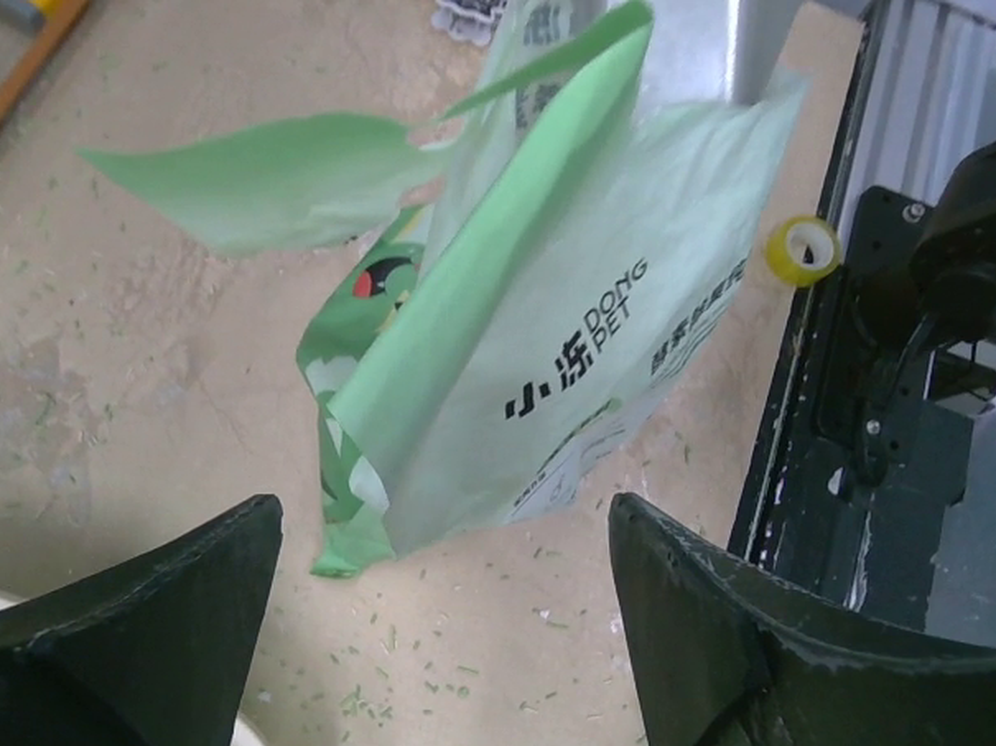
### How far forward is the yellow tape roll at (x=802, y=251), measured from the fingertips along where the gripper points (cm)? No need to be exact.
~31 centimeters.

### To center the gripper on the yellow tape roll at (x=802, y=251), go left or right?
Right.

